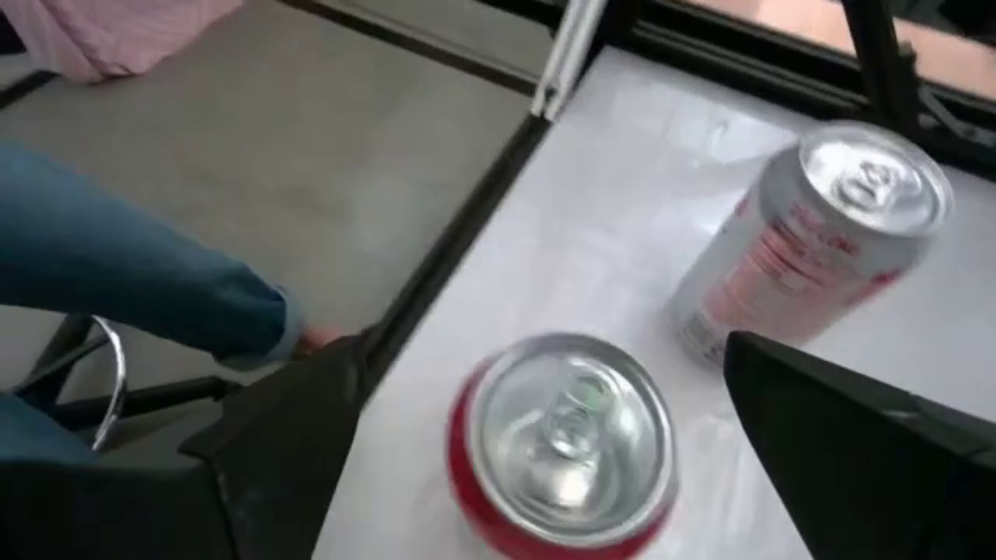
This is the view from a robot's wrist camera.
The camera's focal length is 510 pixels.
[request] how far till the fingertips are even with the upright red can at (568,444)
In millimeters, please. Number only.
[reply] 9
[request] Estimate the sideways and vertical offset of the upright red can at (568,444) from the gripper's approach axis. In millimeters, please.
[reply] right by 7, down by 30
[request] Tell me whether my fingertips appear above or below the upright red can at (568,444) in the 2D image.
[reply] above
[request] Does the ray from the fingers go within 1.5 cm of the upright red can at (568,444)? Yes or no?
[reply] no
